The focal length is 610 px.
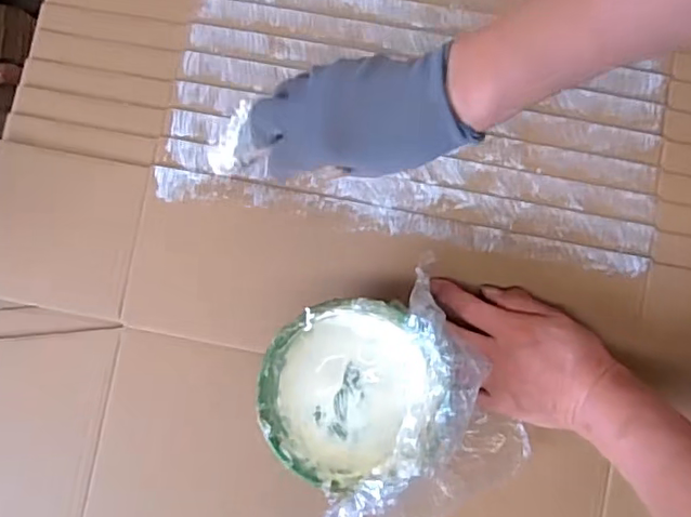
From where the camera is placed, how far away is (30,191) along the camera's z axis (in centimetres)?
51.6

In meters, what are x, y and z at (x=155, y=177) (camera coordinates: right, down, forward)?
(-0.157, -0.067, 0.506)

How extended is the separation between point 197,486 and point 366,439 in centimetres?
19.7

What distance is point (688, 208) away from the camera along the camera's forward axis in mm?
502

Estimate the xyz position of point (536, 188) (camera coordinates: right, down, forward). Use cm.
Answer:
(15.7, -5.7, 50.2)

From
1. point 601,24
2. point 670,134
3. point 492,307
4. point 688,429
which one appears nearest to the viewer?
point 601,24

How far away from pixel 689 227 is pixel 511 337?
0.186 meters

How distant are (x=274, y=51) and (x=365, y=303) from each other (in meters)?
0.242

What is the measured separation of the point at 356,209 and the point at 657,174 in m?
0.250

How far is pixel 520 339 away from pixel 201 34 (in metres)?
0.366

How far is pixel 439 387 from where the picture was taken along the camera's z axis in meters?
0.421

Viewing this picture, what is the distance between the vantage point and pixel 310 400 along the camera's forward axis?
479 millimetres

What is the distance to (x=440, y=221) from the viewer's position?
1.634 feet

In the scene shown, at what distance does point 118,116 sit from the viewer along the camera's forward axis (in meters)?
0.520

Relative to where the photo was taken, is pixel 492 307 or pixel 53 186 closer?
pixel 492 307

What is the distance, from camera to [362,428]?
47.4 centimetres

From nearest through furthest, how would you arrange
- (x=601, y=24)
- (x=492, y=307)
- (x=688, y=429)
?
(x=601, y=24)
(x=688, y=429)
(x=492, y=307)

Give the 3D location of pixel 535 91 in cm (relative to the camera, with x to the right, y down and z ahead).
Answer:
(11.0, -9.7, 35.6)

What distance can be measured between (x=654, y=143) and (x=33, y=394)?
582 mm

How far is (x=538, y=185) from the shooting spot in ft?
1.650

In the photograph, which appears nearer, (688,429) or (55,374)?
(688,429)

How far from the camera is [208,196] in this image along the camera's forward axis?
0.503 meters
